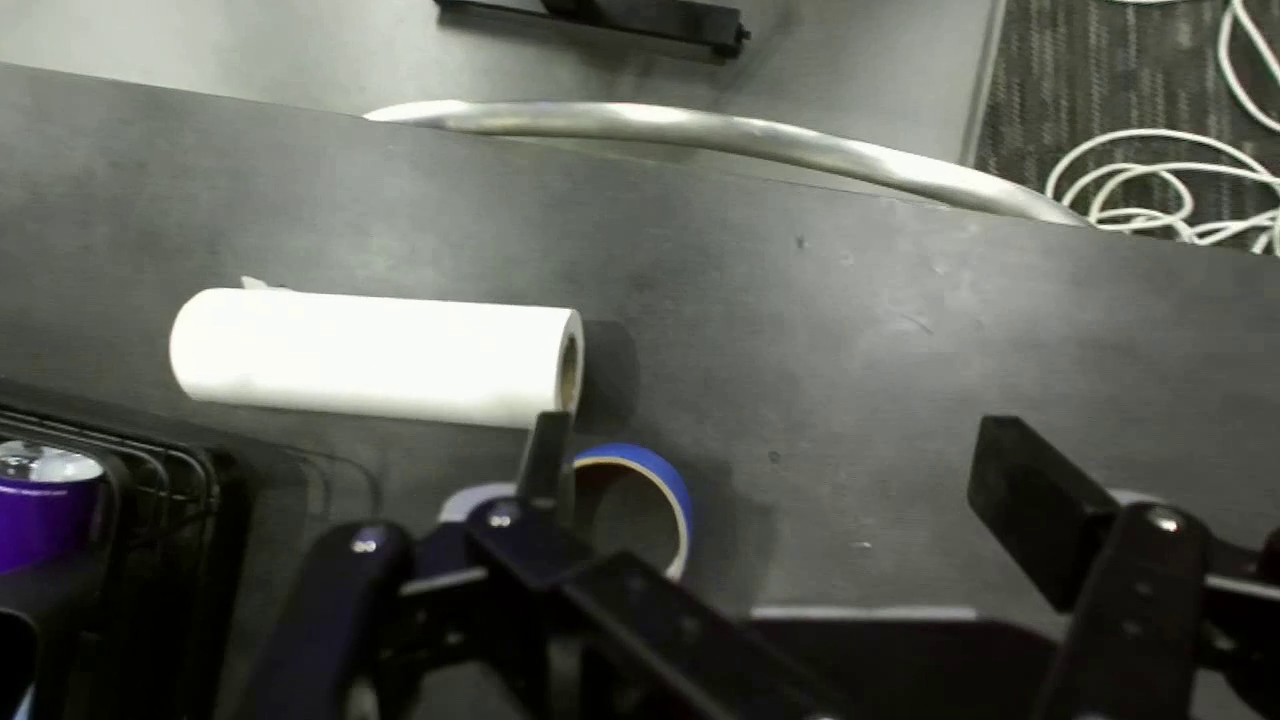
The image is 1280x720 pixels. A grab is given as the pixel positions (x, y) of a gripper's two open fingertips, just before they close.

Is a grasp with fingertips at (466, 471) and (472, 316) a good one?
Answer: No

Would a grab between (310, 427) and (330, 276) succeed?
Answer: Yes

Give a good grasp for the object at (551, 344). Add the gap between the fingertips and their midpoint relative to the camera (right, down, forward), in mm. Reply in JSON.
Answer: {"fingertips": [[380, 432], [391, 280]], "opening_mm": 84, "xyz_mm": [-140, -3, 400]}

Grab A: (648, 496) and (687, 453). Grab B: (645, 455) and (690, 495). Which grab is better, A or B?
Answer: A

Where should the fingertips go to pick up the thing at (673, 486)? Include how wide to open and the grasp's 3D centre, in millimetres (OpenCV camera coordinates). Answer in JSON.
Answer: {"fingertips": [[651, 495], [690, 462]], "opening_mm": 27, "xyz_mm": [15, 62, 387]}

